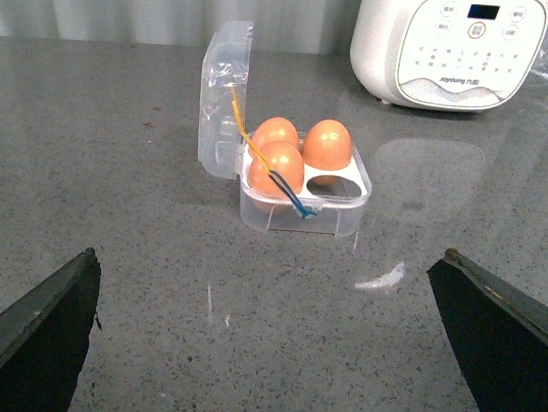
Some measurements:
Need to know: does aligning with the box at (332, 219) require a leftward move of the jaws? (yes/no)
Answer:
no
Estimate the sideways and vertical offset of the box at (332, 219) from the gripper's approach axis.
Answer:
right by 2.7 in, then down by 4.3 in
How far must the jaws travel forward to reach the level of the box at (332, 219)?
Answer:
about 6.8 in
